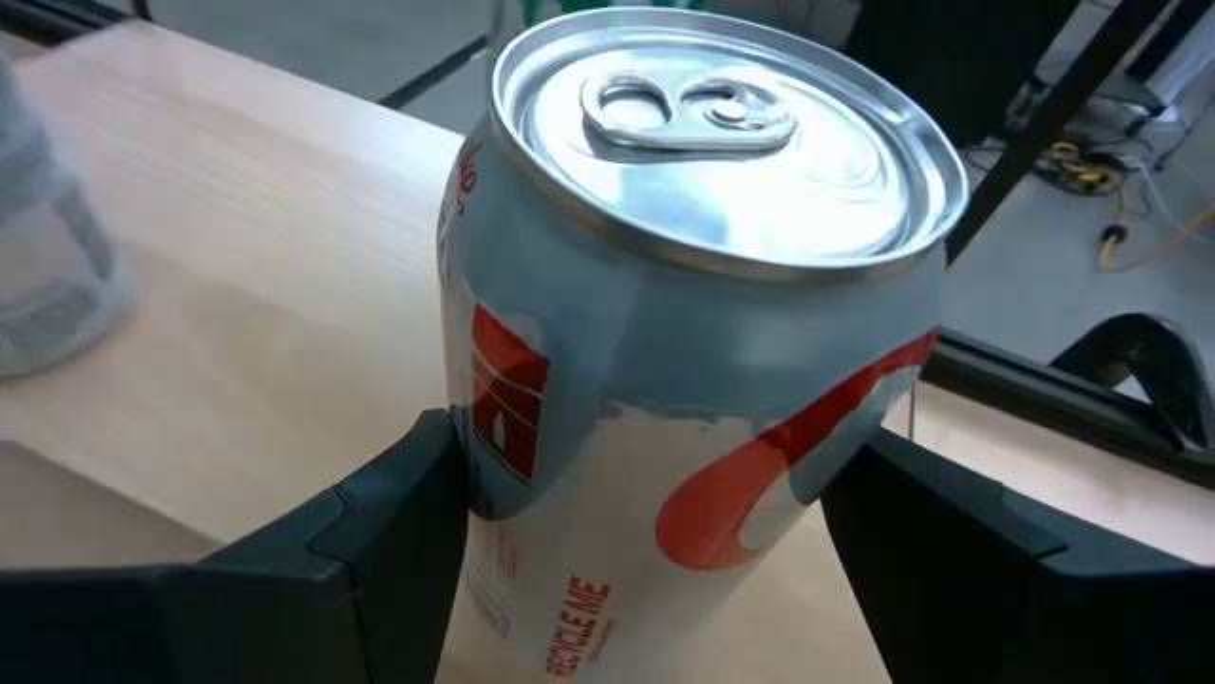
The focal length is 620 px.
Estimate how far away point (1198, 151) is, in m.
2.495
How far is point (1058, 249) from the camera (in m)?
1.898
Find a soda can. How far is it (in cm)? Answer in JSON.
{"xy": [707, 198], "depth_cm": 6.2}
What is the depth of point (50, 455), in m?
0.161
